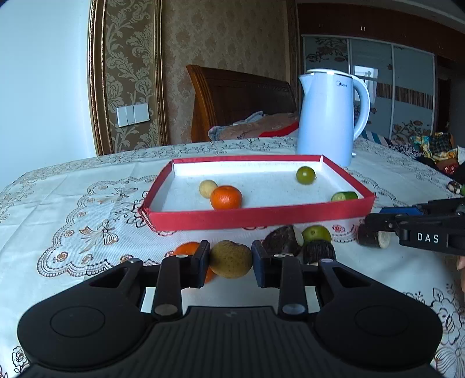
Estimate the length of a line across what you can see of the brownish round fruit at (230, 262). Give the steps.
Real size ≈ 2.5 cm
Edge pixels: (229, 278), (232, 241)
Size in pixels = √((232 − 229)² + (278 − 241)²) = 37 px
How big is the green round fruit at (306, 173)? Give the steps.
Real size ≈ 3.3 cm
Edge pixels: (306, 166), (306, 185)
Size in pixels = 185 − 166 = 19 px
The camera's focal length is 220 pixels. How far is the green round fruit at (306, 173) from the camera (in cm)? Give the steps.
Distance from the camera = focal length × real size ÷ size in pixels = 220 × 3.3 ÷ 19 = 38.2 cm
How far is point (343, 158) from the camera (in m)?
0.481
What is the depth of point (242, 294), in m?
0.182
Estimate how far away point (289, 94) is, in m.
2.497
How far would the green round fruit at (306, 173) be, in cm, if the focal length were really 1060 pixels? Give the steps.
Distance from the camera = focal length × real size ÷ size in pixels = 1060 × 3.3 ÷ 19 = 184.1 cm
